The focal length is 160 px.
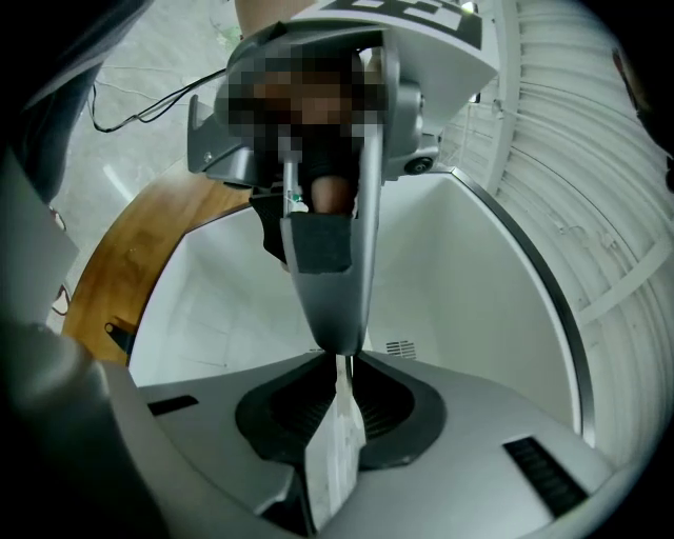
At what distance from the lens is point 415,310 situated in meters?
0.288

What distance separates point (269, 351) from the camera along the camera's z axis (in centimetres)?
31.1

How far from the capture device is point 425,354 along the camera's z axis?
0.799 feet

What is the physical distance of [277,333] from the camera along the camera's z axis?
1.095 ft

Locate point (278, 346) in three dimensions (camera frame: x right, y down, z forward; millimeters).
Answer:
(-132, 164, 315)

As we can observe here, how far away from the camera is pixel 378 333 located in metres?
0.292

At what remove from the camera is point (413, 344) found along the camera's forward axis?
0.848 ft

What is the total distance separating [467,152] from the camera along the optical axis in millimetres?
1748

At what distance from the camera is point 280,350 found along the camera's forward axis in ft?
1.022

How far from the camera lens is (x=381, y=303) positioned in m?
0.319

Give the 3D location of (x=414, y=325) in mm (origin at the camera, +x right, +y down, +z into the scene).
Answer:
(142, 102, 275)
